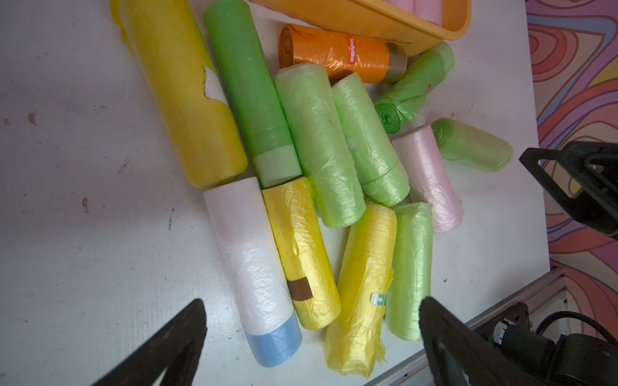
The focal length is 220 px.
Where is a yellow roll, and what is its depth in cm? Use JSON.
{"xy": [288, 198], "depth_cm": 18.6}
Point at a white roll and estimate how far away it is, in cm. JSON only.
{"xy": [235, 203], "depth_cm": 17.1}
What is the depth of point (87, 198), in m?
0.16
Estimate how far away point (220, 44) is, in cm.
17.8
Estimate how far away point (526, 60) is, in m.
0.48
